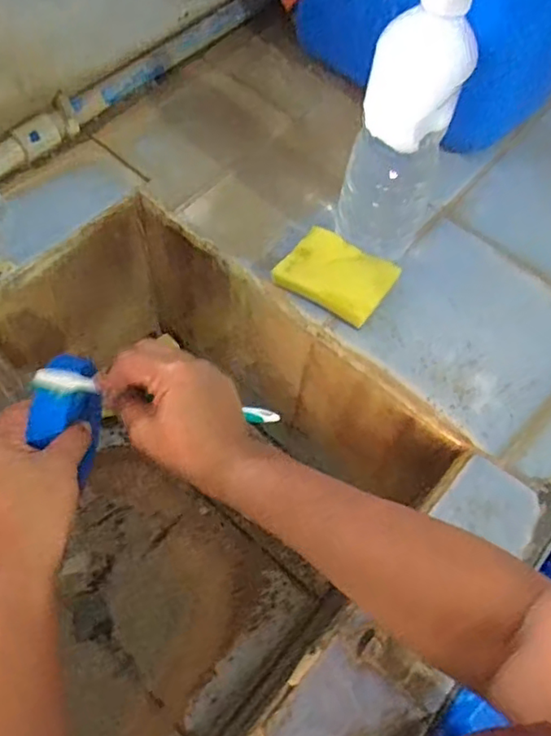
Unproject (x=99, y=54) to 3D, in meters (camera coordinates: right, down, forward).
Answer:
(-0.192, -0.341, 0.661)

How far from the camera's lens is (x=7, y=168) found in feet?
2.032

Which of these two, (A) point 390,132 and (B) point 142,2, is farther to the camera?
(B) point 142,2

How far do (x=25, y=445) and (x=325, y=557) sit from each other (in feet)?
0.692

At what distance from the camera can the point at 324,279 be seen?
56.2 centimetres

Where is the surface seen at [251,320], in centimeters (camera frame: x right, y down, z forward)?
(-2.6, -5.0, 64.6)

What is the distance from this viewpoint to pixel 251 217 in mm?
637

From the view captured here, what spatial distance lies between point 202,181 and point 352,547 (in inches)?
17.33

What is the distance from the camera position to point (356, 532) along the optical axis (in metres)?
0.371

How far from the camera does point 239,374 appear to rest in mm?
747

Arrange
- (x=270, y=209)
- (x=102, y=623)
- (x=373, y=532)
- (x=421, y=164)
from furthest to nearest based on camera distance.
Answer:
(x=102, y=623)
(x=270, y=209)
(x=421, y=164)
(x=373, y=532)

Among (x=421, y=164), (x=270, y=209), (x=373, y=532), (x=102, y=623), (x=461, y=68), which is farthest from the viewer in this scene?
(x=102, y=623)

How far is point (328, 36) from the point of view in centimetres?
68.7

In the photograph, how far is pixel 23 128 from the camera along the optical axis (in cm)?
62.4

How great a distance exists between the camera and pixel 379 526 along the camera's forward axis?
1.215 feet

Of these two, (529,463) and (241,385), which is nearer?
(529,463)

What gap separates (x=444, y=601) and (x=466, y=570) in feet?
0.069

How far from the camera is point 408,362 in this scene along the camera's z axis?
1.858 ft

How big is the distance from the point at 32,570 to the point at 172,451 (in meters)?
0.110

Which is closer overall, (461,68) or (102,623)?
(461,68)

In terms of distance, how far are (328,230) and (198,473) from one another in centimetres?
30.6

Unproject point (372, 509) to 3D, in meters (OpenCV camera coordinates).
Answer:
(0.060, 0.088, 0.379)

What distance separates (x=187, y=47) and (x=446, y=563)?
65.2cm
